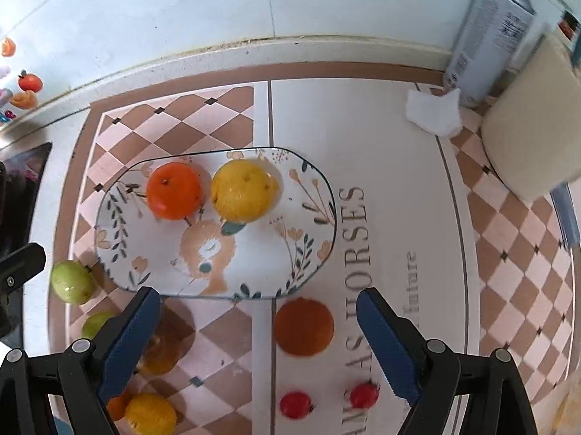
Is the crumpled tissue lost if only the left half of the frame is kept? yes
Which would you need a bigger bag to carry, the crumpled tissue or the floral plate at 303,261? the floral plate
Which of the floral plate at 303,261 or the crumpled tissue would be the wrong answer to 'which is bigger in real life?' the crumpled tissue
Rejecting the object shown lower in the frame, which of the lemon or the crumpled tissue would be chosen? the crumpled tissue
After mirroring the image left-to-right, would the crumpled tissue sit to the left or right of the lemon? left
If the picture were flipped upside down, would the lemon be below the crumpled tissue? no
